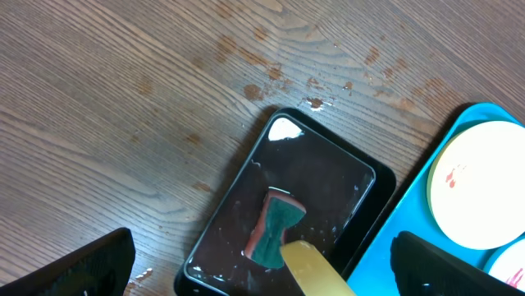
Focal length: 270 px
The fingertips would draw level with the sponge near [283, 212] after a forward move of 19.9 centimetres.
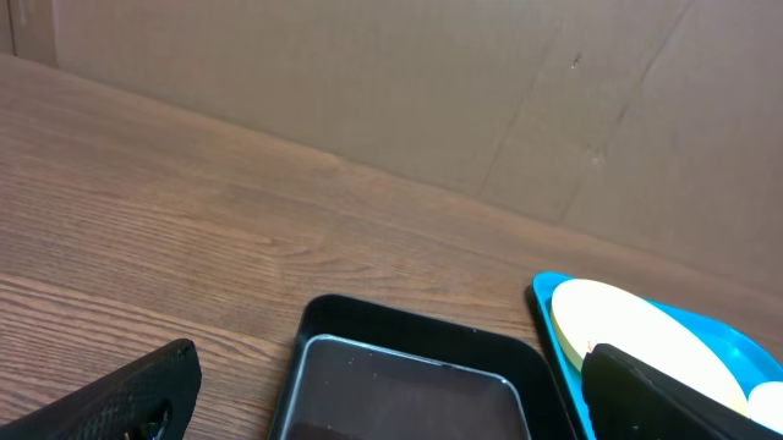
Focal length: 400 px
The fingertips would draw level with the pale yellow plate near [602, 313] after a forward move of 28.4 centimetres.
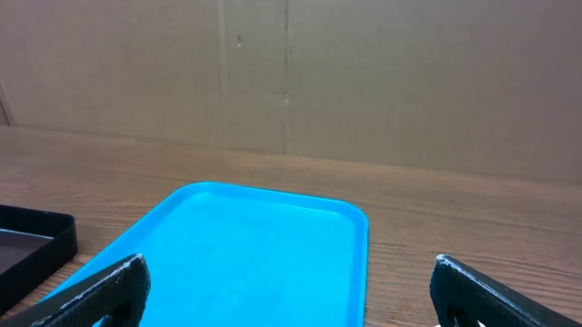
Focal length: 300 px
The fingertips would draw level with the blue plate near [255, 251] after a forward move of 21.7 centimetres.
